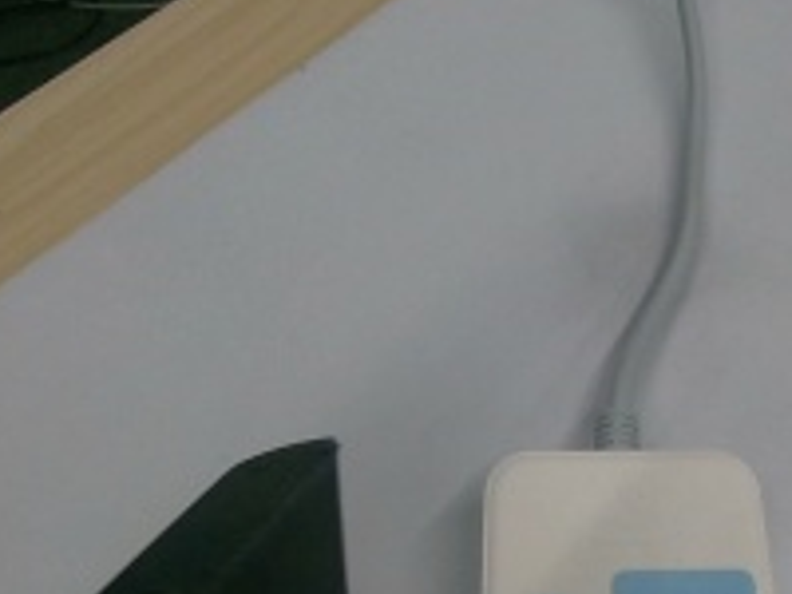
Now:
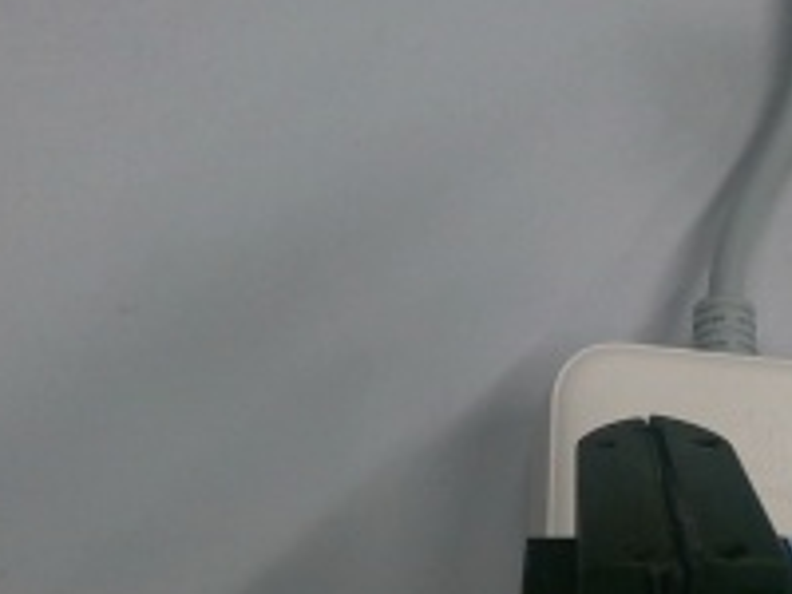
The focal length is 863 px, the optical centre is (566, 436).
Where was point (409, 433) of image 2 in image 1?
[411, 523]
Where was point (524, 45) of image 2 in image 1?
[484, 238]
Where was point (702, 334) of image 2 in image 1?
[600, 436]
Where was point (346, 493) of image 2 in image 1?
[371, 566]
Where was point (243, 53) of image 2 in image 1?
[292, 273]
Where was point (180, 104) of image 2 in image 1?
[252, 315]
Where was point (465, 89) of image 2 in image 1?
[442, 276]
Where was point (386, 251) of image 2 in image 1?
[391, 399]
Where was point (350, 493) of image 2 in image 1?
[373, 566]
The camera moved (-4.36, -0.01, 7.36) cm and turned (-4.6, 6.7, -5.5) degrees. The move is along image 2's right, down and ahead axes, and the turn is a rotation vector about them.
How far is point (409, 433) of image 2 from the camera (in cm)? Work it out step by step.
Same point in image 1: (411, 523)
Lens distortion: small
With the camera's turn undone = (411, 523) rotated by (4.6, -6.7, 5.5) degrees = (301, 434)
Parallax in x = 301 - 409 = -108 px
Pixels from centre = 301 - 566 = -265 px
Depth = (focal length * move right - pixels from centre * move ahead) / parallax = (863 * (-4.36) - (-265) * 7.36) / (-108) = (-3762.68 - (-1950.4)) / (-108) = -1812.28 / (-108) = 16.8 cm
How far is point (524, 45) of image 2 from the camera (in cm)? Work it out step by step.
Same point in image 1: (484, 238)
Lens distortion: small
With the camera's turn undone = (484, 238) rotated by (4.6, -6.7, 5.5) degrees = (401, 147)
Parallax in x = 401 - 524 = -123 px
Pixels from centre = 401 - 566 = -165 px
Depth = (focal length * move right - pixels from centre * move ahead) / parallax = (863 * (-4.36) - (-165) * 7.36) / (-123) = (-3762.68 - (-1214.4)) / (-123) = -2548.28 / (-123) = 20.7 cm
